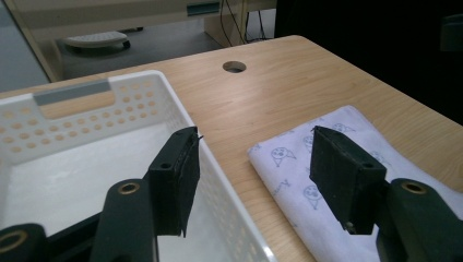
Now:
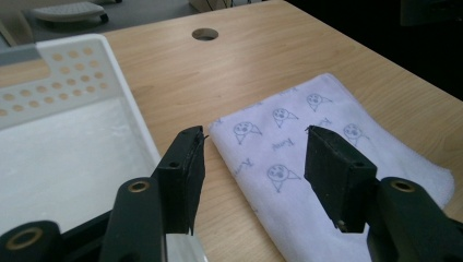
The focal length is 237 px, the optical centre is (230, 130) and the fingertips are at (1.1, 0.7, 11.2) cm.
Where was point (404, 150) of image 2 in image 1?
[423, 175]
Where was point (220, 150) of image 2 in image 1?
[259, 171]
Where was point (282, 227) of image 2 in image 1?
[320, 240]
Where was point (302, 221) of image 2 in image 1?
[338, 235]
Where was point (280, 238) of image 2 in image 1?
[318, 250]
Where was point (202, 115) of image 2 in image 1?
[239, 140]
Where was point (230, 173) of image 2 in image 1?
[269, 191]
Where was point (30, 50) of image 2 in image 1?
[103, 84]
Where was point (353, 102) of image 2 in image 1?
[373, 131]
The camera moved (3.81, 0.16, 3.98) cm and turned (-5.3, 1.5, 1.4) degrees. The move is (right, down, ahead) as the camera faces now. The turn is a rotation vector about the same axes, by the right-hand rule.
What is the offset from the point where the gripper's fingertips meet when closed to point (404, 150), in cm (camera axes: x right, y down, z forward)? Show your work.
Same point in image 1: (423, 175)
Lens distortion: small
Without the rotation = (423, 175) rotated by (5.3, -1.5, -1.4) degrees = (411, 147)
Shift in x = 411 - 404 = 7 px, too small to triangulate
Depth: about 24.5 cm
Right of the camera: about 18.2 cm
Down from the camera: about 2.1 cm
From the fingertips = (right, down, depth) - fingertips = (18.2, 2.1, 24.5) - (1.1, 0.7, 11.2) = (17.1, 1.4, 13.3) cm
Is that point where the fingertips would close? no
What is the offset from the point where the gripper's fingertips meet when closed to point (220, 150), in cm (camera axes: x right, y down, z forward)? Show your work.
Same point in image 1: (259, 171)
Lens distortion: small
Without the rotation = (259, 171) rotated by (5.3, -1.5, -1.4) degrees = (253, 148)
Shift in x = 253 - 220 = 33 px
Pixels from centre = 253 - 230 = 23 px
Depth = (focal length * move right - pixels from centre * move ahead) / shift = (237 * 3.81 - 23 * 3.98) / 33 = (902.97 - 91.54) / 33 = 811.43 / 33 = 24.6 cm
Right of the camera = (x - centre x) * depth / focal length = (220 - 230) * 24.6 / 237 = -1.0 cm
Down from the camera = (y - centre y) * depth / focal length = (150 - 130) * 24.6 / 237 = 2.1 cm
From the fingertips = (right, down, depth) - fingertips = (-1.0, 2.1, 24.6) - (1.1, 0.7, 11.2) = (-2.1, 1.4, 13.4) cm
Is that point where the fingertips would close? no
